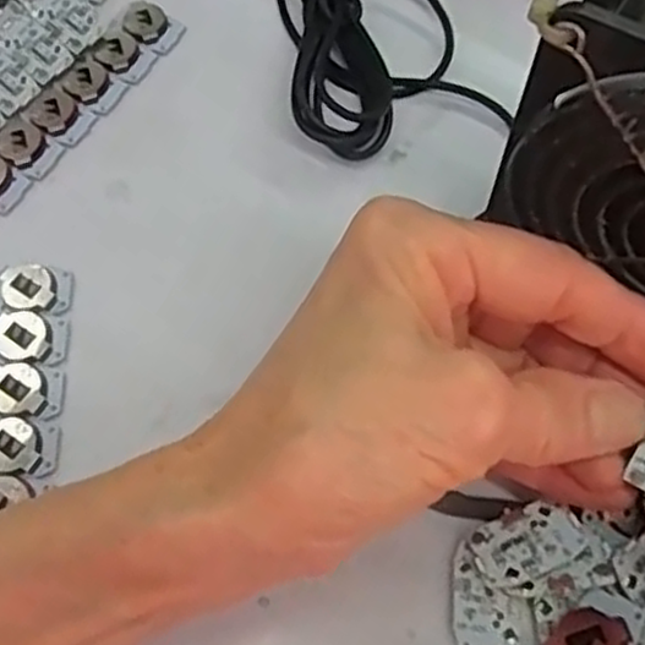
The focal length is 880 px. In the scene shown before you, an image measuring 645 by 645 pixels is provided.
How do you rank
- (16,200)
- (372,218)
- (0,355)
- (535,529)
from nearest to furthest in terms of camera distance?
(372,218) → (535,529) → (0,355) → (16,200)

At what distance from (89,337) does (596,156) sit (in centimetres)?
16.5

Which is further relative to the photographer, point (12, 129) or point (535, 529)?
point (12, 129)

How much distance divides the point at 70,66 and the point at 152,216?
0.074m

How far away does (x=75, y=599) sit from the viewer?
0.199m

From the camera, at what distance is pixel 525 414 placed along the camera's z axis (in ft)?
0.672

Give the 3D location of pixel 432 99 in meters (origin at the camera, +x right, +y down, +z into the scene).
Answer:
(0.041, -0.084, 0.331)

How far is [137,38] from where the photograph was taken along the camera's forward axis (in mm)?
337

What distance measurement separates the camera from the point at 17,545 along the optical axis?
197 millimetres

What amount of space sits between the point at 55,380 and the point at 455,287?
138 mm

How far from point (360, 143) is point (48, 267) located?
0.116 metres

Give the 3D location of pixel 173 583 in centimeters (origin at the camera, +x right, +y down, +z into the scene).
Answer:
(-3.3, 5.7, 19.9)

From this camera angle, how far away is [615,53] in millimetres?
204

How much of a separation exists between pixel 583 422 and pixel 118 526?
111 mm

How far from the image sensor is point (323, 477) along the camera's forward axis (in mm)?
185

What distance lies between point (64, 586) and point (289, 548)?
51mm

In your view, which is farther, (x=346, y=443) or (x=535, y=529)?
(x=535, y=529)

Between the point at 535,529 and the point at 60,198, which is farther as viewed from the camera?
the point at 60,198

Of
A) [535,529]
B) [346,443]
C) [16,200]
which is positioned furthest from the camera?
[16,200]

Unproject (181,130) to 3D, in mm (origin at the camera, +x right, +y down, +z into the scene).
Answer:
(-53, -72, 324)

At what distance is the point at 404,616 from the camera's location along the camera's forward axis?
25.5 centimetres

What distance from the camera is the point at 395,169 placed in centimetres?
32.0

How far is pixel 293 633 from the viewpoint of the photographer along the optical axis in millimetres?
253
